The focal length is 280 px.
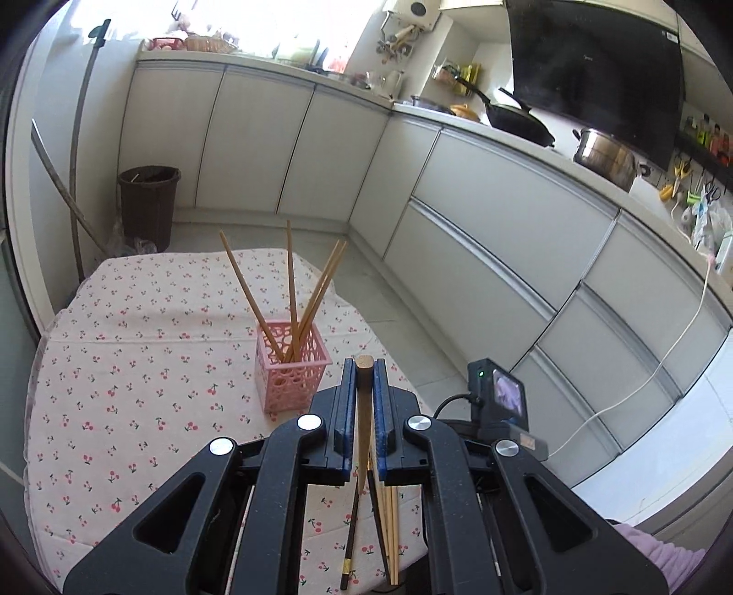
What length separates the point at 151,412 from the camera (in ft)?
0.836

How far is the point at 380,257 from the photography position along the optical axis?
4.176ft

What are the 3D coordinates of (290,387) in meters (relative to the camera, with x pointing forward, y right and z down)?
(0.317, -0.090, 0.106)

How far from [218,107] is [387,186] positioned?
83.1 cm

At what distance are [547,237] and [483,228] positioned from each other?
223 mm

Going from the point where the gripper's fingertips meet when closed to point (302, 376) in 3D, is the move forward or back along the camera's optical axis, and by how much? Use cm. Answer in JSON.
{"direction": "forward", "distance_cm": 18.2}

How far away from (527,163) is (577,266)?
332 mm

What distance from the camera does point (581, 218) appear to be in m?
0.548

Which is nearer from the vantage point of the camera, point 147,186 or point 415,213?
point 147,186

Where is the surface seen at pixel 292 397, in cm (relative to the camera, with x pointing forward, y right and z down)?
(33.3, -9.3, 12.5)

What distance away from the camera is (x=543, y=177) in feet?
2.050

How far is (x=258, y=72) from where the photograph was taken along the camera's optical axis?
79.3 cm

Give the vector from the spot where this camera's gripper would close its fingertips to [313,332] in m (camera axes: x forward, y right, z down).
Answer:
(0.219, -0.066, 0.007)

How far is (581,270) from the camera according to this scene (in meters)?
0.561

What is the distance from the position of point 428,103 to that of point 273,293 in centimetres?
113.9

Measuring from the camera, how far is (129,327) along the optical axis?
0.328 meters

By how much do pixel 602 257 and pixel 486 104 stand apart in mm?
789

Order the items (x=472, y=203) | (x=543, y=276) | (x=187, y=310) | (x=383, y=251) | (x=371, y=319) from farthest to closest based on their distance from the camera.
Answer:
(x=383, y=251) > (x=371, y=319) > (x=472, y=203) > (x=543, y=276) > (x=187, y=310)

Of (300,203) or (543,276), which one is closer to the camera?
(543,276)

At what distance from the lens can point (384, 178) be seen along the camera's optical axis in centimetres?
122.9

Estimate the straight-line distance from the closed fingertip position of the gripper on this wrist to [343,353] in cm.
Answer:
35.2

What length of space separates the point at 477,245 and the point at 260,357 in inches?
29.80

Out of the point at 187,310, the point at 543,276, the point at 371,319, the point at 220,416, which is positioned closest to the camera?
the point at 220,416

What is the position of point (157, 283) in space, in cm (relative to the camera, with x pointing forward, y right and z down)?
(41.8, -38.6, -2.9)

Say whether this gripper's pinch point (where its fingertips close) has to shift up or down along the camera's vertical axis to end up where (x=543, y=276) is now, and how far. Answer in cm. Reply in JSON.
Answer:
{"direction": "up", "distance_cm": 9.6}

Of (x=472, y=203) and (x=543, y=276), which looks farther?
(x=472, y=203)

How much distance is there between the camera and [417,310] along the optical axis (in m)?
1.128
